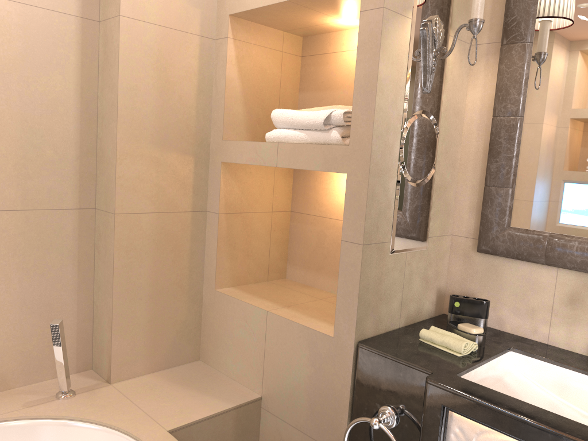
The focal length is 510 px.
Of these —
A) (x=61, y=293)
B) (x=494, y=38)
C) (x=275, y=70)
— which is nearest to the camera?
(x=494, y=38)

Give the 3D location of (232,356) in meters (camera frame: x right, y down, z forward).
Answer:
(-0.23, 0.50, 1.88)

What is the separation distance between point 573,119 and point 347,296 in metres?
0.83

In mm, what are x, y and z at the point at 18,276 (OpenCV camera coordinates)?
(-899, 183, 1662)

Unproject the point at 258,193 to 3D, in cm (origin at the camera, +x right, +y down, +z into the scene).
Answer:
(-14, -11, 203)

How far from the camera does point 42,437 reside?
5.04ft

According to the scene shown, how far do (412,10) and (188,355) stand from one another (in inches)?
57.4

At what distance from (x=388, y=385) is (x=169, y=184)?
3.33 feet

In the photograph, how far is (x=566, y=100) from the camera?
4.85 feet

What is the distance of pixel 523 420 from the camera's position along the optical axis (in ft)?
3.54

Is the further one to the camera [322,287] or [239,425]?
[322,287]

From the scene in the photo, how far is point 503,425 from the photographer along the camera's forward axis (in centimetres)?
111

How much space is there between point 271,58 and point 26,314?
1.27m

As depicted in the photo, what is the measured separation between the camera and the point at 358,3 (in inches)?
62.2

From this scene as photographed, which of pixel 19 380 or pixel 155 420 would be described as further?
pixel 19 380

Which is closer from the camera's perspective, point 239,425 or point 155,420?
point 155,420

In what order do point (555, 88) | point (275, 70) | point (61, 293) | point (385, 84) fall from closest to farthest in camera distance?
point (385, 84)
point (555, 88)
point (61, 293)
point (275, 70)

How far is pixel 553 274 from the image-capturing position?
1537 mm

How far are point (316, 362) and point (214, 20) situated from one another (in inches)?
49.6

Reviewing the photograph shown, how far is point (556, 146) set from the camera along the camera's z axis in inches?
59.1

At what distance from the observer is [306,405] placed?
1611 mm

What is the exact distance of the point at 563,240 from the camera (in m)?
1.48

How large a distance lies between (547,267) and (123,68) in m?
1.47
